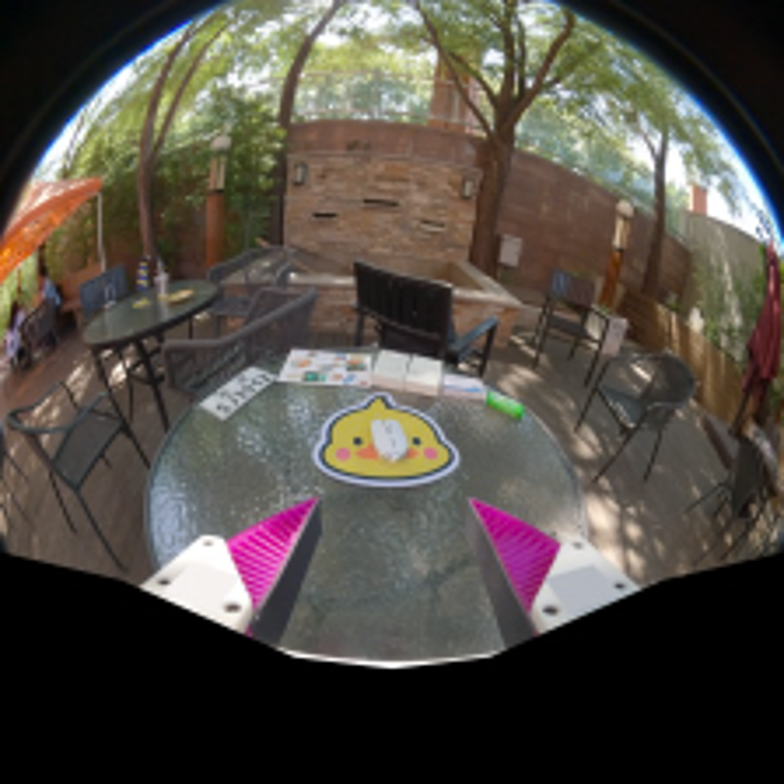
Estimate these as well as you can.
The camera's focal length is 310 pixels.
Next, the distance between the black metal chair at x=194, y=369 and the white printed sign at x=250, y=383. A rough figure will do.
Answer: About 493 mm.
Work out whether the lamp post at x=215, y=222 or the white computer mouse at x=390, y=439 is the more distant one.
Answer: The lamp post.
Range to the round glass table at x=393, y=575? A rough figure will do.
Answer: About 335 mm.
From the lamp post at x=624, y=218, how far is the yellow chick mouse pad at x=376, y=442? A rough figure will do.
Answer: About 4396 mm.
